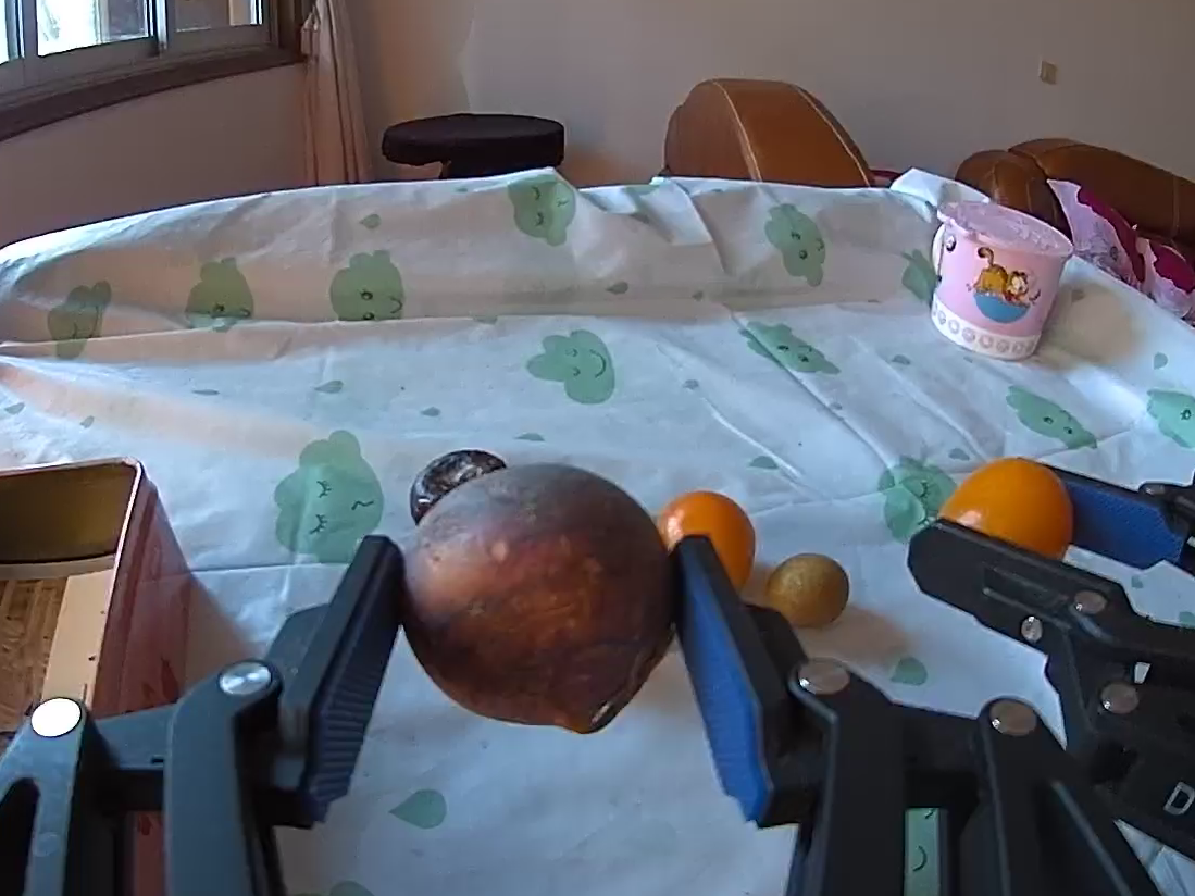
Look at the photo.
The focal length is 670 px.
Suppose a gust pushed the pink cup leftward in the camera's view. Would that bring it nearer to the brown fruit near (x=539, y=607) side to side?
yes
Copying the photo's arrangement of the pink cup and the brown fruit near (x=539, y=607) onto a shelf, which side would the pink cup occupy, right or left?
right
Calling sorted(objects, key=lambda o: o.y) on pixel coordinates with y pointing down, which is last, the pink cup or the brown fruit near (x=539, y=607)?
the brown fruit
When handing tools across in bottom-to-top image order, which of the pink cup or the brown fruit near (x=539, y=607) passes over first?
the brown fruit
